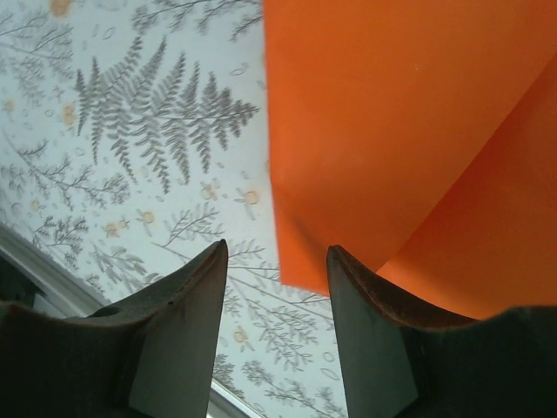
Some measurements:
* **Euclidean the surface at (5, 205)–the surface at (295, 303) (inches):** 12
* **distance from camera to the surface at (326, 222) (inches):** 8
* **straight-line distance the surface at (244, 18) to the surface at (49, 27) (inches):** 7
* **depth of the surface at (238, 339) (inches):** 9
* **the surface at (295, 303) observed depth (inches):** 8
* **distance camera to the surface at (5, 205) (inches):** 13
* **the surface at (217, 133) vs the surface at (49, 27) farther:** surface at (49, 27)
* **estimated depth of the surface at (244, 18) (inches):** 8
